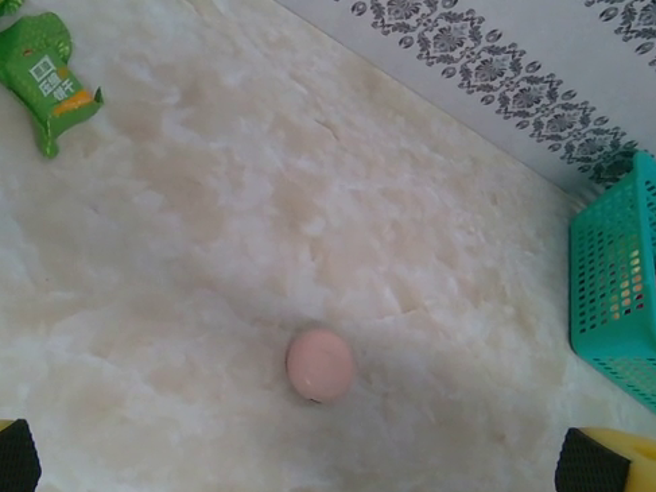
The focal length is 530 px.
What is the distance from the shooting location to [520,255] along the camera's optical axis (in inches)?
23.30

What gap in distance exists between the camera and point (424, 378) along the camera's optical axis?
0.44 metres

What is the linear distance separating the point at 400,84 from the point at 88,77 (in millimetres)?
333

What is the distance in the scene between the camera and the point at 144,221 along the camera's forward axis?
0.34 metres

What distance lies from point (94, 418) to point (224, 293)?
0.372 ft

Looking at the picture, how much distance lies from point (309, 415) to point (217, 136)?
21.4 centimetres

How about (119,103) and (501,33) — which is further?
(501,33)

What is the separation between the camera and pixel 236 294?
0.36 m

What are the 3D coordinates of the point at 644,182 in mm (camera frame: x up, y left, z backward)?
(68, -339, -590)

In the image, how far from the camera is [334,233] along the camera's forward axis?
1.426ft

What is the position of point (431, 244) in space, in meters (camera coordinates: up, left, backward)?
(0.001, -0.096, -0.505)

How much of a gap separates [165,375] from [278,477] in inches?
3.81

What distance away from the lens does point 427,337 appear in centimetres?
45.5

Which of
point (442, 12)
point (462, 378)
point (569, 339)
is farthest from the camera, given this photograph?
point (569, 339)

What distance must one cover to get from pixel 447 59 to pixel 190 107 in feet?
0.93

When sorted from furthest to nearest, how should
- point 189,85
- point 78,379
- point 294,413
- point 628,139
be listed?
point 628,139 > point 189,85 > point 294,413 > point 78,379

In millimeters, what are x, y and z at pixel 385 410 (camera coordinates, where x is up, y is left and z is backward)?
(-123, -43, -399)

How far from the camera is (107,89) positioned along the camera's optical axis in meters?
0.35

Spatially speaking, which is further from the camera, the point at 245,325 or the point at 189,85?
the point at 189,85

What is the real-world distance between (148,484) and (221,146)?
0.779ft

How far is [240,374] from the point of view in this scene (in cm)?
33.8

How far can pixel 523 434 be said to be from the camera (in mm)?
484

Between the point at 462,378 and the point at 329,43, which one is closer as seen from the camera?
the point at 462,378
